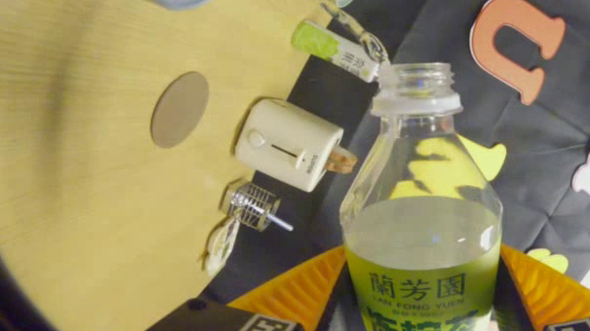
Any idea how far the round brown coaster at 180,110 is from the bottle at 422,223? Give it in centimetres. 40.1 cm.
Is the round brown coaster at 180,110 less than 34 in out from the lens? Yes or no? Yes.
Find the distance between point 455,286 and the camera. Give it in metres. 0.092 m.
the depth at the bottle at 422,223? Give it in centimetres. 9.6 cm.
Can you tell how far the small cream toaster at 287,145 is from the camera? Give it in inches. 22.0 in.
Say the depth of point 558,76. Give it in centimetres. 63.5 cm.
